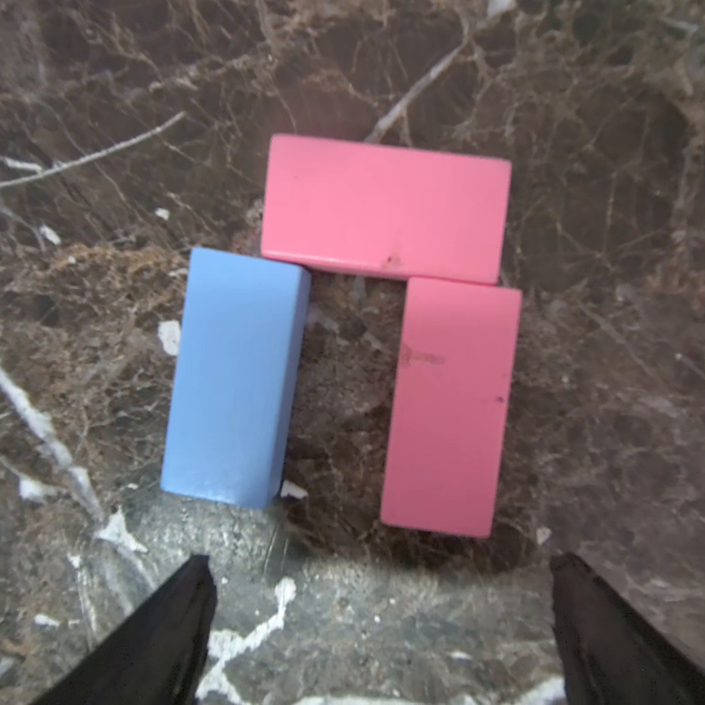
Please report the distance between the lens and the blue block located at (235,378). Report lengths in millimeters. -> 102 millimeters.
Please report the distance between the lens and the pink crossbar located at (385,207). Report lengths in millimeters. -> 99 millimeters.
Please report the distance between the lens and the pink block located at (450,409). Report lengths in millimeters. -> 101 millimeters.
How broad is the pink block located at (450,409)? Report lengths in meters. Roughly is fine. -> 0.03 meters.
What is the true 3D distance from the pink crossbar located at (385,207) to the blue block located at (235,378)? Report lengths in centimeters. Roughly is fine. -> 6 centimeters.
